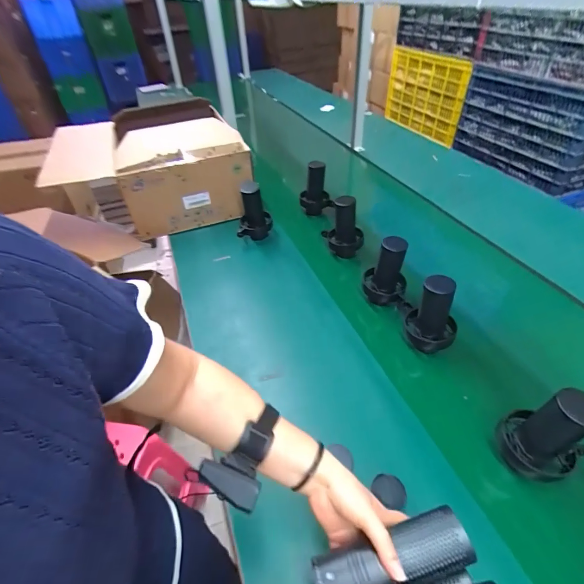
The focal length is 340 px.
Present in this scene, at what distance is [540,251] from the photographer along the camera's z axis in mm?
1418

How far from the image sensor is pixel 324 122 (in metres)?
2.060

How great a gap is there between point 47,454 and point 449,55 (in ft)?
8.283

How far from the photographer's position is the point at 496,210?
145.1cm

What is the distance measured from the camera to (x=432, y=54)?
6.910ft

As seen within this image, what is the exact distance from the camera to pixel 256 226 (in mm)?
989

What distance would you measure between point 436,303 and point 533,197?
3.530ft

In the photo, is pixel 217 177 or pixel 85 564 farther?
pixel 217 177

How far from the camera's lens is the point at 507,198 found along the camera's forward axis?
1407 mm

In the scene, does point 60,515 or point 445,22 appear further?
point 445,22

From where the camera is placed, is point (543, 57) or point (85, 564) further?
point (543, 57)

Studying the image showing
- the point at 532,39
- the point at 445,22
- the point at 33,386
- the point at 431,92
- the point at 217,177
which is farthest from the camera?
the point at 431,92

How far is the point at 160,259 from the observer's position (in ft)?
7.434

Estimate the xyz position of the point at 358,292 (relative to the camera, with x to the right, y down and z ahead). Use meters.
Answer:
(0.179, 0.002, 0.931)

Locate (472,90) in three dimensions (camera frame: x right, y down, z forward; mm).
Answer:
(940, -1059, 1837)

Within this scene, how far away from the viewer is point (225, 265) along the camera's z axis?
0.989 meters

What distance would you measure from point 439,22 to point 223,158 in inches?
67.08

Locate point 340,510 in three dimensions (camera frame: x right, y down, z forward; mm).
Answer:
(52, 237, 370)

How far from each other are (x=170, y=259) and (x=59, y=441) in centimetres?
218.0

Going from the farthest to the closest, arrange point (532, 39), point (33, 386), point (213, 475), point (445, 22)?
point (445, 22), point (532, 39), point (213, 475), point (33, 386)

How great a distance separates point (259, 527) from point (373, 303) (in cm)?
51.7

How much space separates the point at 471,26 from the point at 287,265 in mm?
1761

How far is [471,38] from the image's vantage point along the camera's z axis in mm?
1848
